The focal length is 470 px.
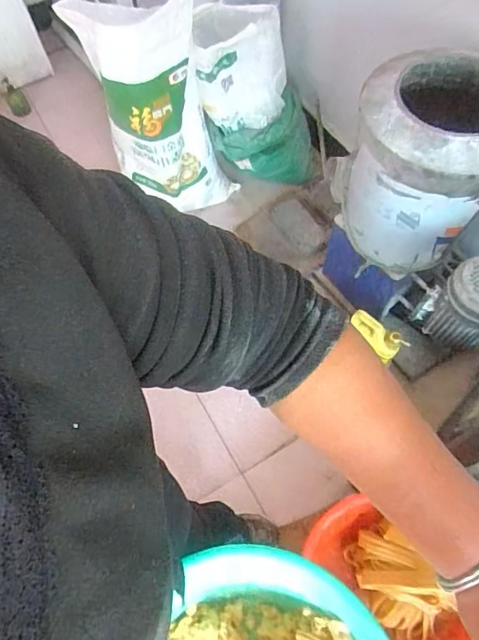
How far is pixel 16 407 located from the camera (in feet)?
0.545

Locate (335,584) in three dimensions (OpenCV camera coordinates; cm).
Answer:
(13.4, 37.0, 66.8)

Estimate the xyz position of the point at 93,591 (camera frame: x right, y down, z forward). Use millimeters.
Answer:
(-56, 103, 179)

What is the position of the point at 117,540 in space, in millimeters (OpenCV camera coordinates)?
(-51, 91, 194)

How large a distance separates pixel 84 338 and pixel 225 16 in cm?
150.3

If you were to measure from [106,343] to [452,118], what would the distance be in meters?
1.145

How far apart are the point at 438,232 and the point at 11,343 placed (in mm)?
1025

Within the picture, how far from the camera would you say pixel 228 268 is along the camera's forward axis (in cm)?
26.7

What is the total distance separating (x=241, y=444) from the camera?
1.296m

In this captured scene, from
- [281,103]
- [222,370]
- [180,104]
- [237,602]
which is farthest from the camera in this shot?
[281,103]

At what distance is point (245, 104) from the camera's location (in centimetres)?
140.7

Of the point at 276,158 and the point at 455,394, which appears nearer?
the point at 455,394

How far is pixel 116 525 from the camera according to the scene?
0.195m

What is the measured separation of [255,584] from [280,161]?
1.227m

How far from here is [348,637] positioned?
67.5cm

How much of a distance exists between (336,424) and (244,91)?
51.22 inches

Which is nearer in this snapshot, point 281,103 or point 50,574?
point 50,574

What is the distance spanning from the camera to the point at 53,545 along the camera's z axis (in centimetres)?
16.9

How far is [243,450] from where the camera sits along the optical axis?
129.6 cm

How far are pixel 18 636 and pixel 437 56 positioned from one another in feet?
3.757

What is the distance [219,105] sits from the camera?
141.1cm

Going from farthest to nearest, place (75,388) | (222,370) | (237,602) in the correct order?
1. (237,602)
2. (222,370)
3. (75,388)

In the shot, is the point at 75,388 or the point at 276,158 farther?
the point at 276,158
